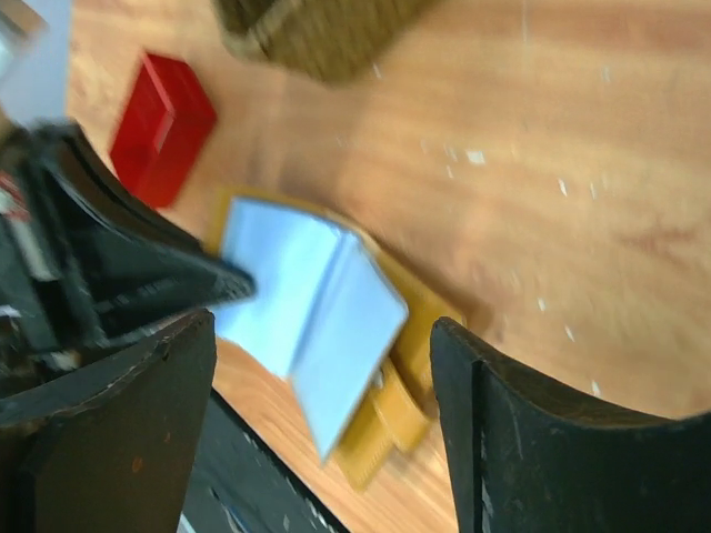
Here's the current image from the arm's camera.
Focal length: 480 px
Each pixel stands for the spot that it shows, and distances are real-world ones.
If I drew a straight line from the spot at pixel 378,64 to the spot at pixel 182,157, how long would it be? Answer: About 17.1 centimetres apart.
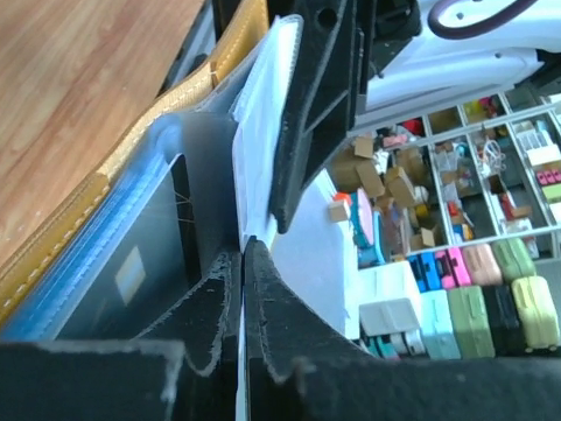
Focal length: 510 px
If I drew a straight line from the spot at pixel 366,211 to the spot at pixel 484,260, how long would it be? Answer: About 107.4 centimetres apart.
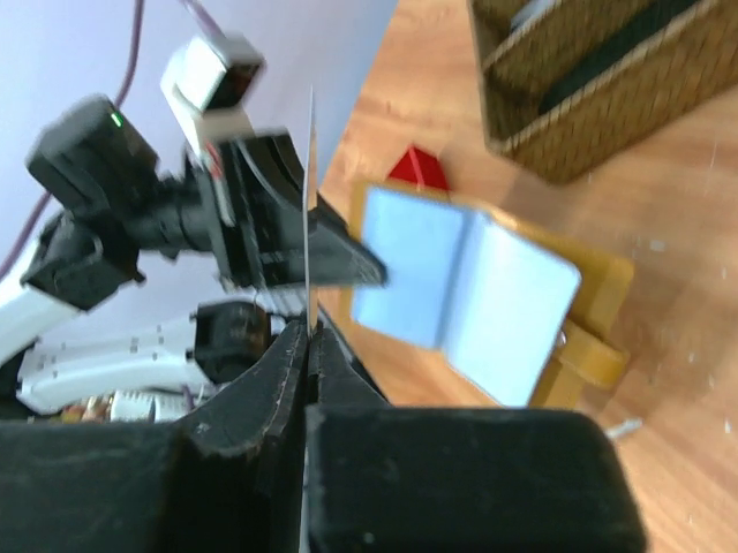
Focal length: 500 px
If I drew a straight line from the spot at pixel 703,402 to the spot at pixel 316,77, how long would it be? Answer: About 64.5 centimetres apart.
